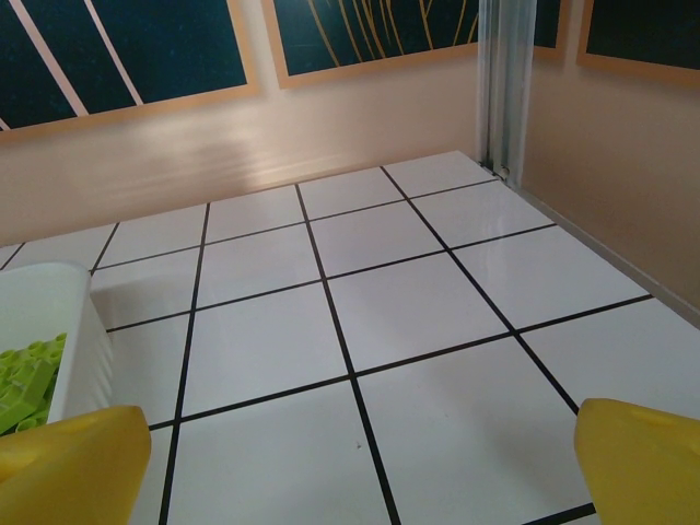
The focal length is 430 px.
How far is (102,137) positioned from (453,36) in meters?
0.379

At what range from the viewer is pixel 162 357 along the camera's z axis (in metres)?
0.282

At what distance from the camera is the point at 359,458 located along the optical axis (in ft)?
0.669

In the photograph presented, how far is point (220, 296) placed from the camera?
0.329 meters

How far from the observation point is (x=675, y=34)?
295 mm

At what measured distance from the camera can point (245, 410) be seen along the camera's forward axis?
236mm

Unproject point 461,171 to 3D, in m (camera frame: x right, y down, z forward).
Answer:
(0.119, -0.103, 0.462)

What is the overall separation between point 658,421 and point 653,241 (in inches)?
12.99

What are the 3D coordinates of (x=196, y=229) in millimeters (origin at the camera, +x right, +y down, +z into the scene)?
(-154, -38, 432)

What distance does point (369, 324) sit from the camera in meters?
0.281

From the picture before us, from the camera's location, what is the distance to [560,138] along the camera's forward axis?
428 mm

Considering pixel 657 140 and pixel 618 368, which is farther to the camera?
pixel 657 140

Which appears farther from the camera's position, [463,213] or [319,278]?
[463,213]

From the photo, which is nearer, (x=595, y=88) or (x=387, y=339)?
(x=387, y=339)

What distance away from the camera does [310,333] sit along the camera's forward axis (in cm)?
28.2

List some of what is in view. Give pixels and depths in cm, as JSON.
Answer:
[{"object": "white tub", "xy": [49, 317], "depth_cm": 28.4}]

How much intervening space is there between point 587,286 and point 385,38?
12.58 inches

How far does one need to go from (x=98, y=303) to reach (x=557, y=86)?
45.8 centimetres
